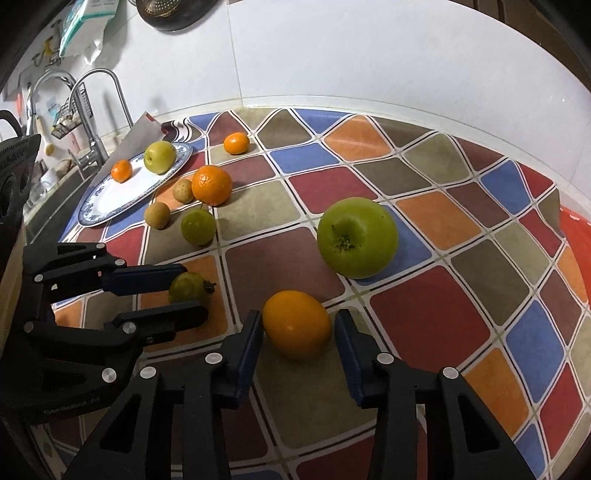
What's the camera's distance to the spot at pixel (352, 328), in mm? 100 mm
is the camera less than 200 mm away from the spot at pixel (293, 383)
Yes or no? yes
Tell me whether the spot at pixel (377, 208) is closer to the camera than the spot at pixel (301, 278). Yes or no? yes
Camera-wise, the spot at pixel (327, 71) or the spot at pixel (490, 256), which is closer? the spot at pixel (490, 256)
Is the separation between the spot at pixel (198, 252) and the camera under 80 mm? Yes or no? no
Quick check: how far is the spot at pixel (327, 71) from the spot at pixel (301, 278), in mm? 284 mm
